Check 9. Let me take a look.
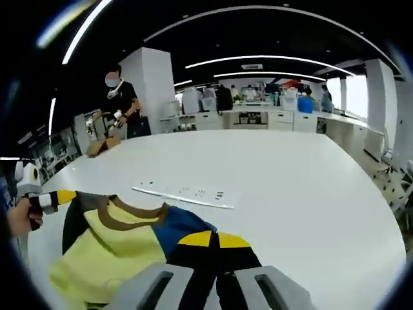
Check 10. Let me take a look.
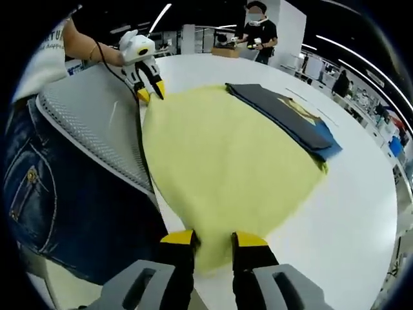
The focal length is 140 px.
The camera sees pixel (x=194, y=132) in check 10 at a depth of 20.4 cm.
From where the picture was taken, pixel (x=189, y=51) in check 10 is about 398.6 cm away.
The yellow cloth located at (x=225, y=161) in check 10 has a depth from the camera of 16.7 cm.
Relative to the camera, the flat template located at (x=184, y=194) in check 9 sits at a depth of 30.5 cm.
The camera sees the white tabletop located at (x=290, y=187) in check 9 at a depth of 27.0 cm.
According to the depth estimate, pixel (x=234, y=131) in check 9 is 76.8 cm from the camera.
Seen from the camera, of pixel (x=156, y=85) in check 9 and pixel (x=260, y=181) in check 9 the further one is pixel (x=156, y=85) in check 9.
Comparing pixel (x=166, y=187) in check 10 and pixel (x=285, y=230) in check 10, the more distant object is pixel (x=166, y=187) in check 10.
